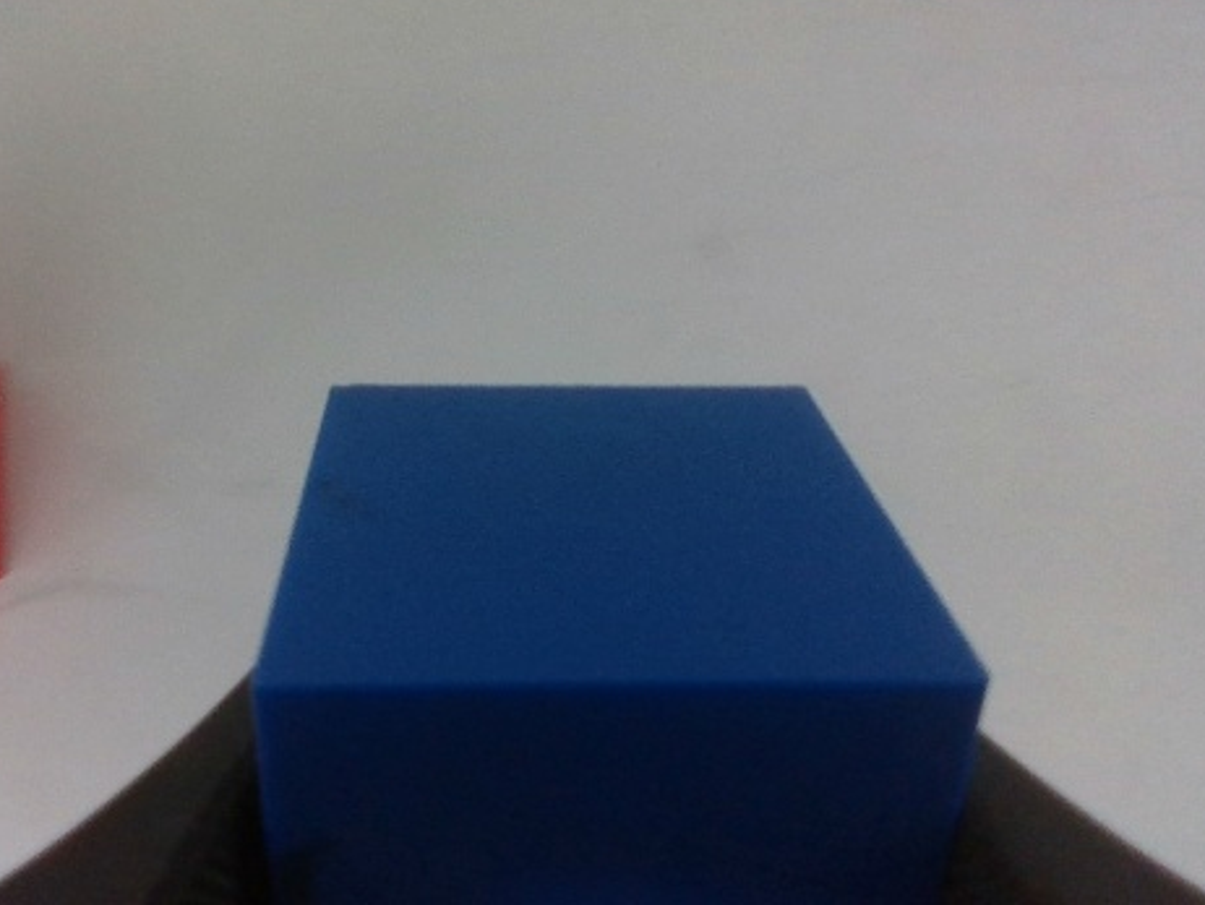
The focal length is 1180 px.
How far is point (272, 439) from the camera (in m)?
0.272
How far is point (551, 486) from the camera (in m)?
0.110
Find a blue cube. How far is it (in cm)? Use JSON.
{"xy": [622, 679], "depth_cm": 8.3}
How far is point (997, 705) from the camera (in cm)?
28.2
